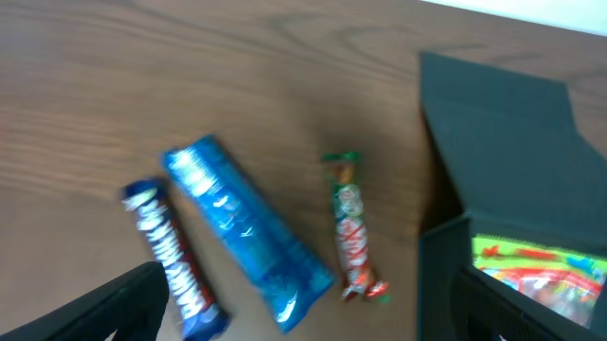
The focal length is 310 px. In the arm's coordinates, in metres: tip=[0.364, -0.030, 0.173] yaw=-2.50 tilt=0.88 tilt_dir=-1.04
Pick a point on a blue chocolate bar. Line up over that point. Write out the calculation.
Blue chocolate bar: pixel (291, 278)
Going straight down, the gripper lands at: (275, 296)
Gap right in the image ~ 0.012 m
Gap up in the image ~ 0.012 m
Image right, in the arm's axes = (cos(yaw), sin(yaw)) = (cos(-2.50), sin(-2.50)) = (-0.801, -0.598)
Image up, in the arm's axes = (-sin(yaw), cos(yaw)) = (0.598, -0.801)
Move = gap right * image right + gap up * image up = 0.012 * (-0.801, -0.598) + 0.012 * (0.598, -0.801) = (-0.002, -0.017) m
Target = tip + move = (0.364, -0.030) + (-0.002, -0.017) = (0.362, -0.047) m
Length of the move = sqrt((-0.002)**2 + (-0.017)**2) = 0.017 m
Lined up already (within 0.02 m)? 0.017 < 0.02, so yes
